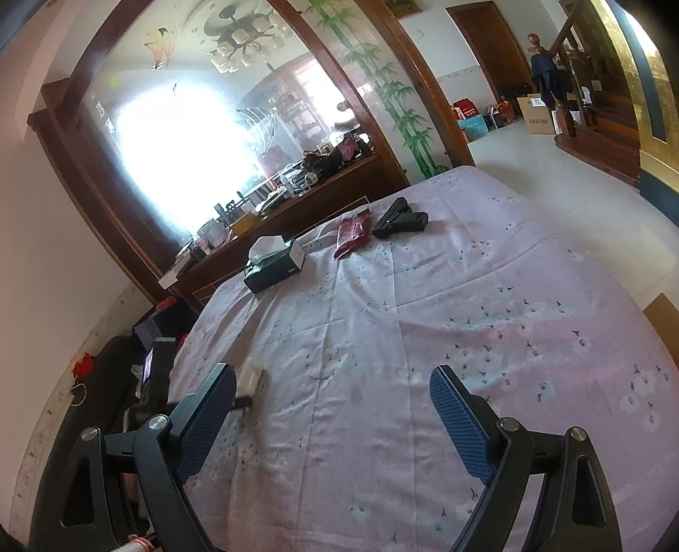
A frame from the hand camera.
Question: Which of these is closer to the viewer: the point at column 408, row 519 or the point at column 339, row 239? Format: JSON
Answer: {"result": "point at column 408, row 519"}

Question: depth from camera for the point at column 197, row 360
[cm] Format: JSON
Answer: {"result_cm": 55.3}

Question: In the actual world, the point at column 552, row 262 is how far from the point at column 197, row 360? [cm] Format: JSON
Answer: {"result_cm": 69.6}

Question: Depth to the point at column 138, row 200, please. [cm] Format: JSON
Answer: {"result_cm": 119.3}

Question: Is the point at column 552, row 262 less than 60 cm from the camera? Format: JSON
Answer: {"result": true}

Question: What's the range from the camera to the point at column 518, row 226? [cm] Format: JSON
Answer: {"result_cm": 33.1}

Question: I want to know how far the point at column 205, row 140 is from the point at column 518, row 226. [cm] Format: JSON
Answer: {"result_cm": 158.5}

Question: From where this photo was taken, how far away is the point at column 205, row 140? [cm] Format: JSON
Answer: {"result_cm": 129.5}

